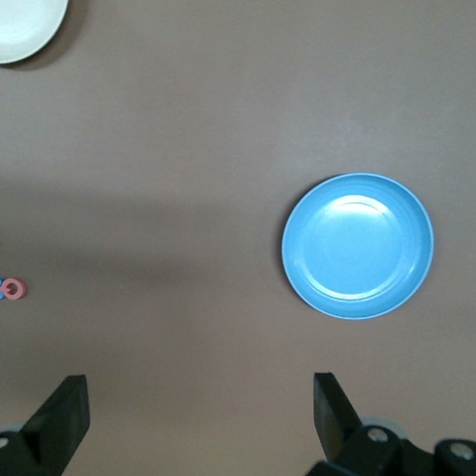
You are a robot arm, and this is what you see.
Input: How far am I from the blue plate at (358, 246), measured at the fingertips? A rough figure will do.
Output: 41 cm
